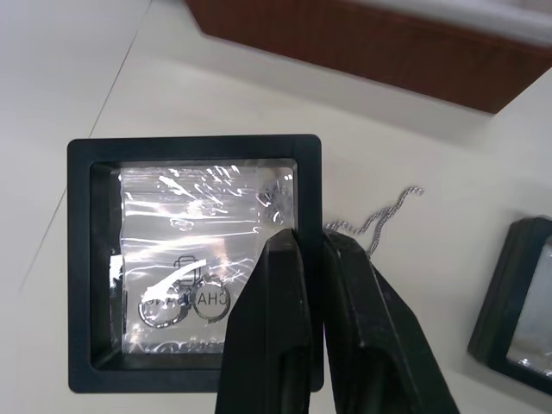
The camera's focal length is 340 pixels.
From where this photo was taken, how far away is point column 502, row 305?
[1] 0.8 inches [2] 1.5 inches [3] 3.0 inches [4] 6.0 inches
[4]
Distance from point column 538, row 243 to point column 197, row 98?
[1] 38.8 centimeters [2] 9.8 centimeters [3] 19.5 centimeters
[3]
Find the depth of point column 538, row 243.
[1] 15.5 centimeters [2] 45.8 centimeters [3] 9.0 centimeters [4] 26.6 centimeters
[1]
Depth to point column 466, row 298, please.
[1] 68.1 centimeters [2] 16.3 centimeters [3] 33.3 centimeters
[2]
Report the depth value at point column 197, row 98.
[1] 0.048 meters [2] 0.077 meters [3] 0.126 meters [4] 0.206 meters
[4]
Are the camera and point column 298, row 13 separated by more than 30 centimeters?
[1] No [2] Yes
[1]
